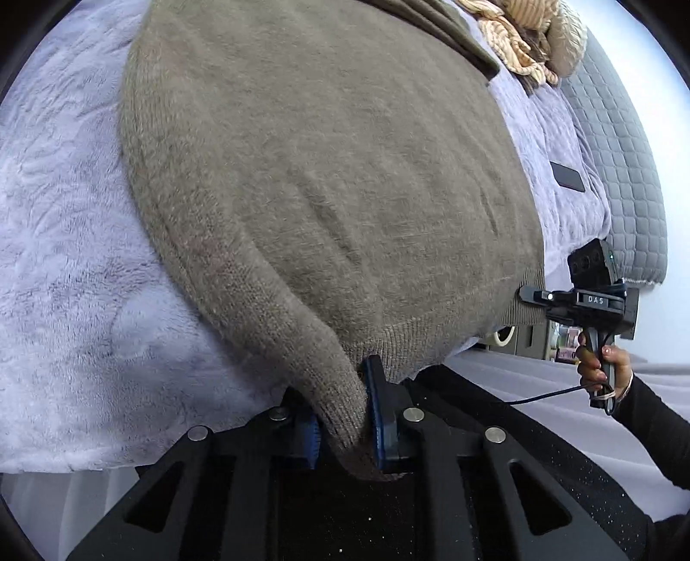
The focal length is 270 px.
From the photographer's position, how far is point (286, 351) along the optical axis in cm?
8.6

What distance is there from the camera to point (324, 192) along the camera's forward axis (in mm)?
115

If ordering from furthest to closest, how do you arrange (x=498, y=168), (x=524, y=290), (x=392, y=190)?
(x=524, y=290) > (x=498, y=168) > (x=392, y=190)

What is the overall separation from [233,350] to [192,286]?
0.097 feet

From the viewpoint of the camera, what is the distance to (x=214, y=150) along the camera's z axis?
0.285 feet

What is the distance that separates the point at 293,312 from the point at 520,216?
25.8 centimetres

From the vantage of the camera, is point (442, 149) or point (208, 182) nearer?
point (208, 182)

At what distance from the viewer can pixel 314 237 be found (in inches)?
4.37

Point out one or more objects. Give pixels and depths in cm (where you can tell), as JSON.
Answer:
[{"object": "pale fleece blanket", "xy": [64, 259]}, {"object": "sweater", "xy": [327, 181], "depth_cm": 11.6}]

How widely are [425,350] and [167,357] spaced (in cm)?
13.2

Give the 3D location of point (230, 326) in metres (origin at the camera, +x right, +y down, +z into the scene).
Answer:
(-0.041, 0.012, 0.087)

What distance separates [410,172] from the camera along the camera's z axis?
5.66 inches

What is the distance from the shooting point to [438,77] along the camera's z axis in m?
0.184

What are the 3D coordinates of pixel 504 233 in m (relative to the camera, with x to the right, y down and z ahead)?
(0.141, -0.054, 0.203)

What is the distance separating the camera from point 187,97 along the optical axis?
0.257ft

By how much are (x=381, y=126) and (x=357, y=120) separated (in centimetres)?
1.7

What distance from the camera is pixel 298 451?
6.3cm

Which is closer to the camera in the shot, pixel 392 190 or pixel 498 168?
pixel 392 190
